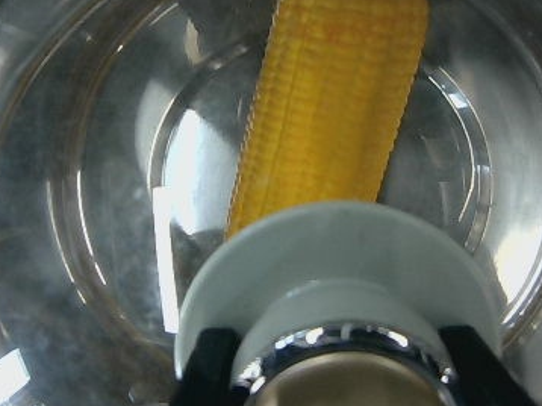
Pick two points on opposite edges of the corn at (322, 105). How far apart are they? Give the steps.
True size ~ 4.8 cm
Edges: (255, 89), (398, 124)
Apparent size = sqrt((398 - 255)**2 + (124 - 89)**2) = 147 px
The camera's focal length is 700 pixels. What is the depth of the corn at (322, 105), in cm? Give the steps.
Depth = focal length * true size / apparent size = 700 * 4.8 / 147 = 22.9 cm
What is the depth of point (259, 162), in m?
0.231
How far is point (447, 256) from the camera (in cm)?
14.5
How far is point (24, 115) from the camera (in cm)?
20.5
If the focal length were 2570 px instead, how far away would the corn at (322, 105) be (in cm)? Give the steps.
Depth = focal length * true size / apparent size = 2570 * 4.8 / 147 = 83.9 cm
